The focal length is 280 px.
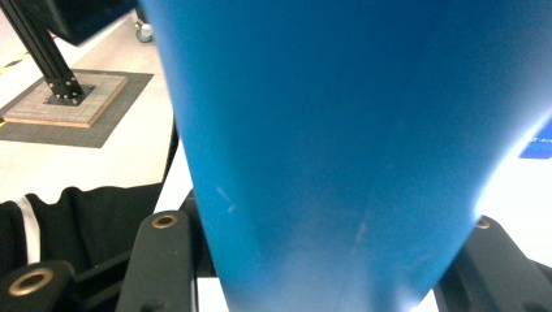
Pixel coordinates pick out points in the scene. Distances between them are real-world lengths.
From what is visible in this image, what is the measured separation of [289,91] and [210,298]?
22.0 cm

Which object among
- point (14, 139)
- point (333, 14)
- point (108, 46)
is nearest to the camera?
point (333, 14)

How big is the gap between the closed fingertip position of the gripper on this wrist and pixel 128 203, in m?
0.30

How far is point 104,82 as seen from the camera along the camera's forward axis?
139.8 centimetres

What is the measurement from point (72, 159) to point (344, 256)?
1277mm

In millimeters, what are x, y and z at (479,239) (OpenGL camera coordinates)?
(51, -21, -69)

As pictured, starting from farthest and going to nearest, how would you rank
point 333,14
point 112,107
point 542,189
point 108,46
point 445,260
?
point 108,46, point 112,107, point 542,189, point 445,260, point 333,14

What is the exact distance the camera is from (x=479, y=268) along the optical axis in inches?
2.38

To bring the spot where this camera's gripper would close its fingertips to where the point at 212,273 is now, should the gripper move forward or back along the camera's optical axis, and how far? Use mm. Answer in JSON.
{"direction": "back", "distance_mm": 34}

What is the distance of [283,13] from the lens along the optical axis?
0.03 meters

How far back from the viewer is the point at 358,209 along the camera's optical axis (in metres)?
0.05

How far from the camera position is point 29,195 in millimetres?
346

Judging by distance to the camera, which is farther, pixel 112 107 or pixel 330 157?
pixel 112 107

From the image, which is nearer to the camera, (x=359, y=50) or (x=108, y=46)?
(x=359, y=50)

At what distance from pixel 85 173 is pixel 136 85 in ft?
1.95

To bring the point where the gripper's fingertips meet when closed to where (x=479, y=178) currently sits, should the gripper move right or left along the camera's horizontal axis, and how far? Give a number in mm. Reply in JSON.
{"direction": "right", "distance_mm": 26}

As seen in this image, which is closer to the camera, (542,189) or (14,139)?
(542,189)

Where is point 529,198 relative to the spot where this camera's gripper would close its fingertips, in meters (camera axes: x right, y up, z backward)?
(0.219, -0.029, -0.139)

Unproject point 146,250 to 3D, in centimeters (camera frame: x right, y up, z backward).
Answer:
(-3.0, -2.2, -6.6)

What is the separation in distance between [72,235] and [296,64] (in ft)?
1.15

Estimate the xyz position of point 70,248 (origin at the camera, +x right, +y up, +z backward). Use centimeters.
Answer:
(-20.8, -9.4, -28.6)

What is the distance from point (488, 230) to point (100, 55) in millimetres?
1998

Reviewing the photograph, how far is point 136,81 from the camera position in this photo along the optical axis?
146.2cm

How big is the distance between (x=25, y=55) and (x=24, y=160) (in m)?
0.84

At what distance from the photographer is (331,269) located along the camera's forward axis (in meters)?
0.06

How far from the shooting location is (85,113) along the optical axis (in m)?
1.22

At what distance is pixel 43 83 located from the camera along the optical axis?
4.465ft
